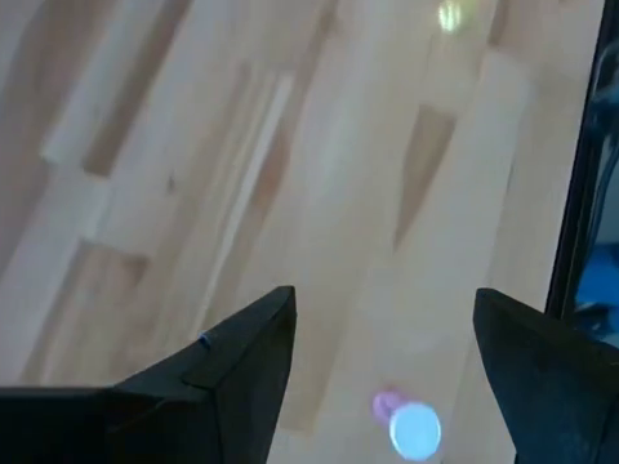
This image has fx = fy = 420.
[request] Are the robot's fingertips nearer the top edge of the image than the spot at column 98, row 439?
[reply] yes
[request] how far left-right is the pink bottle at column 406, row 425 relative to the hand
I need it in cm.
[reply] right 1.7 centimetres
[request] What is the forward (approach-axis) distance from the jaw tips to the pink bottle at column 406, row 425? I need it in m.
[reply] 0.075 metres
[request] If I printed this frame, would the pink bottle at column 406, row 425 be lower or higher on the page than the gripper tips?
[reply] lower
